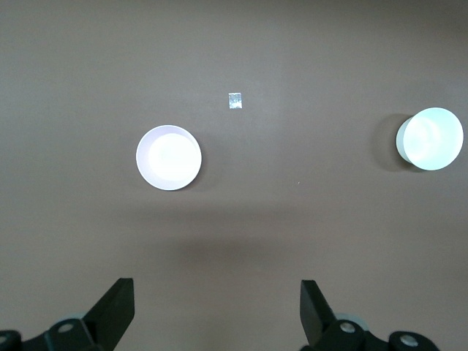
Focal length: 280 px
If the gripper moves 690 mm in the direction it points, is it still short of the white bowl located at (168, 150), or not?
No.

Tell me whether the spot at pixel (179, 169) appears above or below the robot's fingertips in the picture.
Above.

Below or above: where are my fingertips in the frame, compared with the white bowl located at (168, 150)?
Below.

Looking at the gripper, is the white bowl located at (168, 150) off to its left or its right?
Left.

